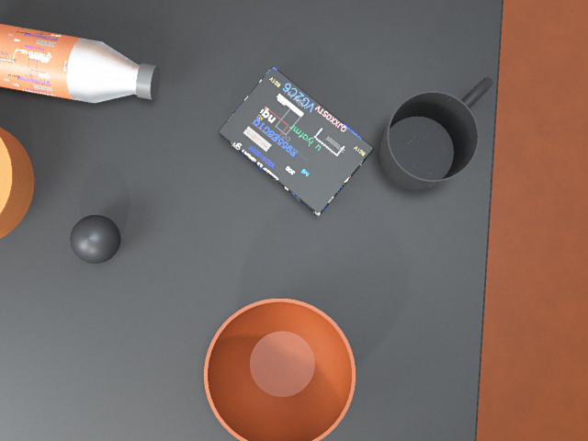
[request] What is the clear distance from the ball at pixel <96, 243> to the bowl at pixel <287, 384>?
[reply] roughly 0.118 meters
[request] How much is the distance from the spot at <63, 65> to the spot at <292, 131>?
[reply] roughly 0.201 meters
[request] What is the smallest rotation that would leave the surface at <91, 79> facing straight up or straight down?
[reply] roughly 35°
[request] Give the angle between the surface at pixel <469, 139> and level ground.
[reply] roughly 89°
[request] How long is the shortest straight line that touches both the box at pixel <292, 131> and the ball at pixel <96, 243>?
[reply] roughly 0.121 meters
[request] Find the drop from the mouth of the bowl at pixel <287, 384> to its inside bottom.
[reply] roughly 0.059 meters
